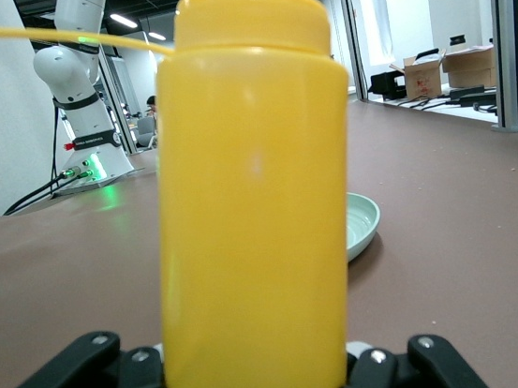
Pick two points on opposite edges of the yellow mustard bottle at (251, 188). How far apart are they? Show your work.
True size ≈ 4.5 cm
Edge pixels: (160, 188), (345, 188)
Size in pixels = 345 − 160 = 185 px
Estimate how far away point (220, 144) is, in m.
0.078
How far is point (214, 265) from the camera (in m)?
0.080
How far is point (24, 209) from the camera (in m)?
0.955
